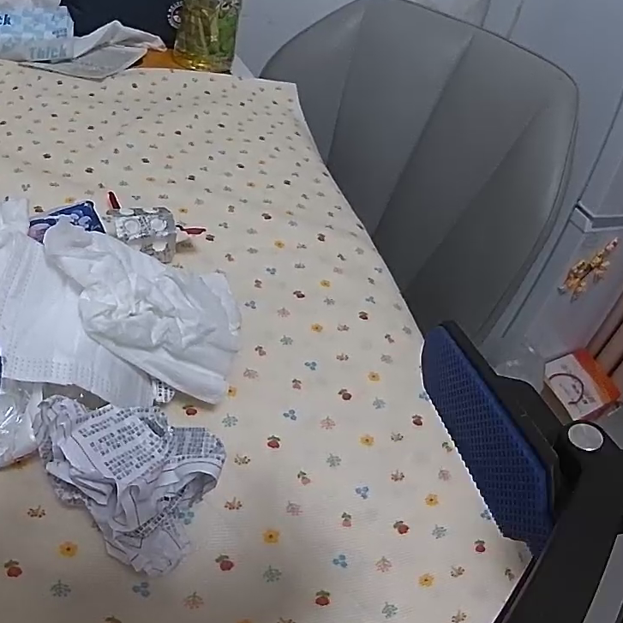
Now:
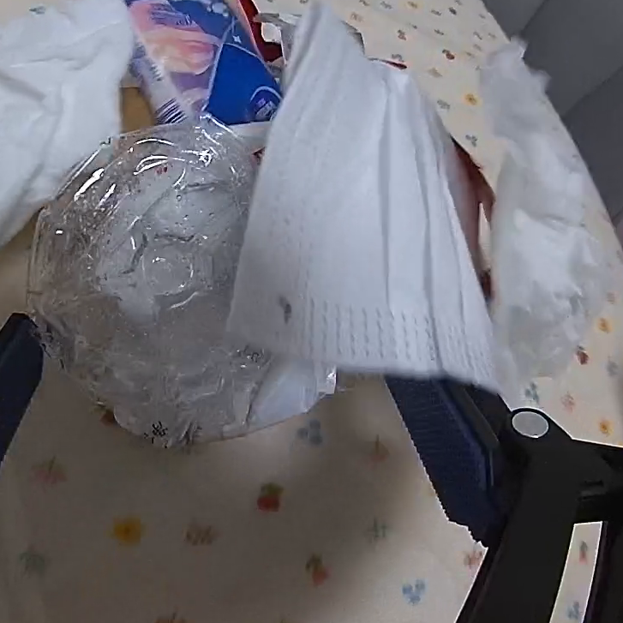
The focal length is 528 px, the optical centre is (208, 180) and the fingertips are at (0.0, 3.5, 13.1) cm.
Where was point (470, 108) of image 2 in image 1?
[277, 250]
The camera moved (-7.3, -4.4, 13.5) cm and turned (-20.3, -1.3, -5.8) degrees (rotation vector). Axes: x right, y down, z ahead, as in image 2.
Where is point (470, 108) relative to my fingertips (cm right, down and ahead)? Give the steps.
Same point in image 1: (277, 250)
Lens distortion: too large to triangulate
Estimated depth ≈ 24.4 cm
Right of the camera ≈ 13.4 cm
Down from the camera ≈ -3.7 cm
From the fingertips = (right, down, depth) - fingertips = (13.4, -3.7, 24.4) - (0.0, 3.5, 13.1) = (13.4, -7.2, 11.3) cm
Between the fingers? no
